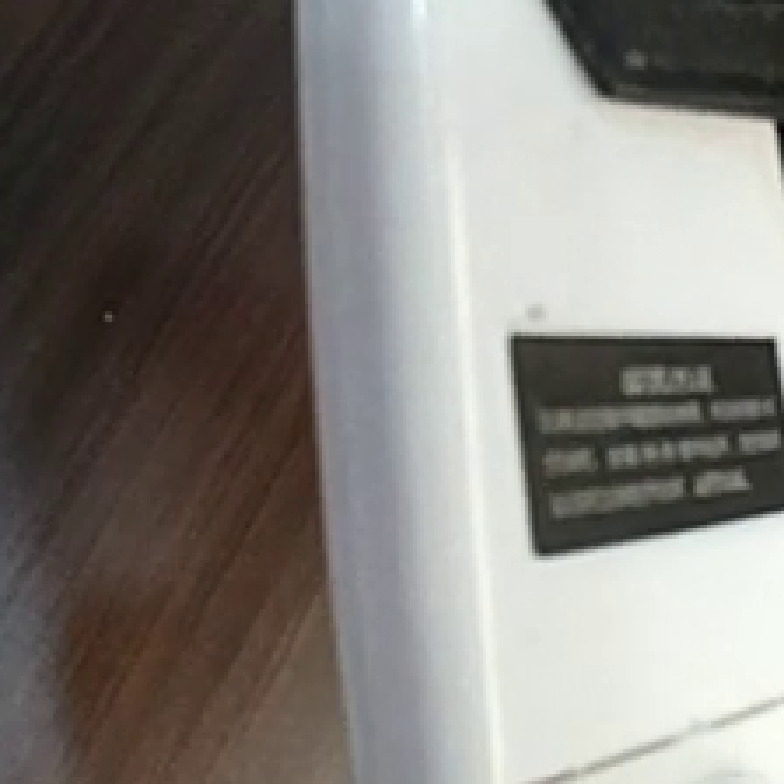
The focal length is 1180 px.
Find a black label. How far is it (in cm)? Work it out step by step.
Position in the image: (645, 435)
Endpoints: (640, 341), (667, 531)
Size in pixels = √((667 - 640)² + (531 - 341)²) = 192 px
Physical size ≈ 1.6 cm
Distance from the camera = focal length × physical size / size in pixels = 1180 × 1.6 / 192 = 9.8 cm
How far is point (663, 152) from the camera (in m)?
0.103
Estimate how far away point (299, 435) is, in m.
0.307
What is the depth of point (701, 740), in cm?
9.1
